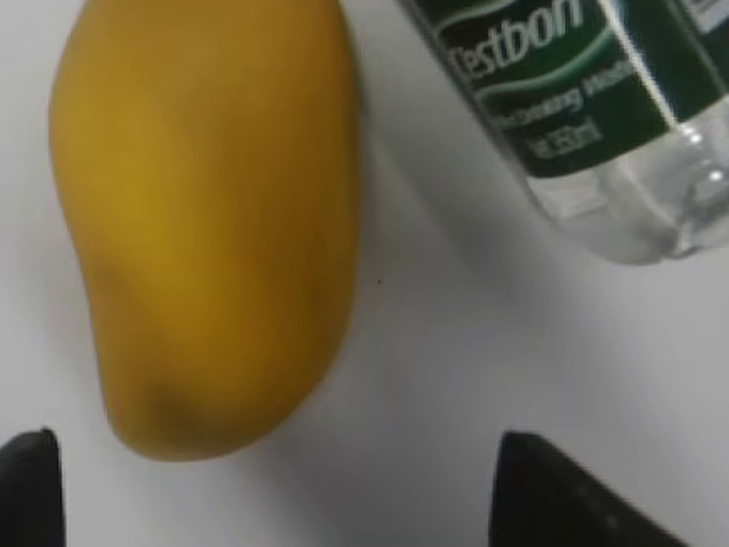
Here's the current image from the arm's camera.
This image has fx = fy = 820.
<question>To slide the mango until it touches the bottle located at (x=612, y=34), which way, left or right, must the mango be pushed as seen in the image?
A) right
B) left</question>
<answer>A</answer>
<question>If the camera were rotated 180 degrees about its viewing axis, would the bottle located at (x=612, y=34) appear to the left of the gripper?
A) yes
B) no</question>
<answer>A</answer>
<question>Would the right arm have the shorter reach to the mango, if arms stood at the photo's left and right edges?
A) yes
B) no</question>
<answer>B</answer>
